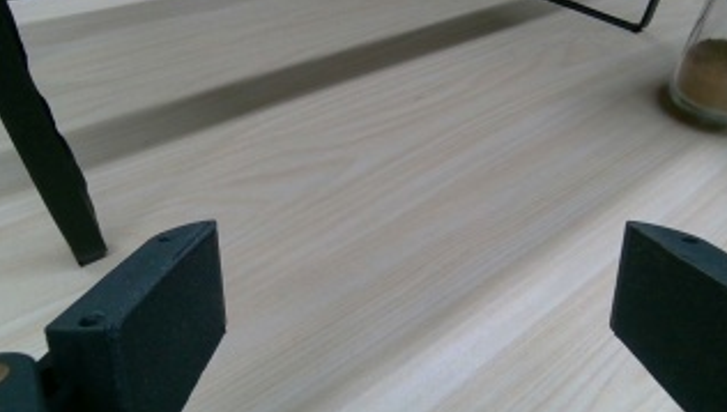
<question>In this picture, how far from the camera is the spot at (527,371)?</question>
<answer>204 millimetres</answer>
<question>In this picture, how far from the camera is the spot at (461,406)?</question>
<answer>192 millimetres</answer>
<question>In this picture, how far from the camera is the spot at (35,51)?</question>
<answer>379 millimetres</answer>
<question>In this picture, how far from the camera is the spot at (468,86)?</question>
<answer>365 millimetres</answer>
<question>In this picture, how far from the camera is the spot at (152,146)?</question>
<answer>302 millimetres</answer>
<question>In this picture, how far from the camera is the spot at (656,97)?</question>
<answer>364 millimetres</answer>
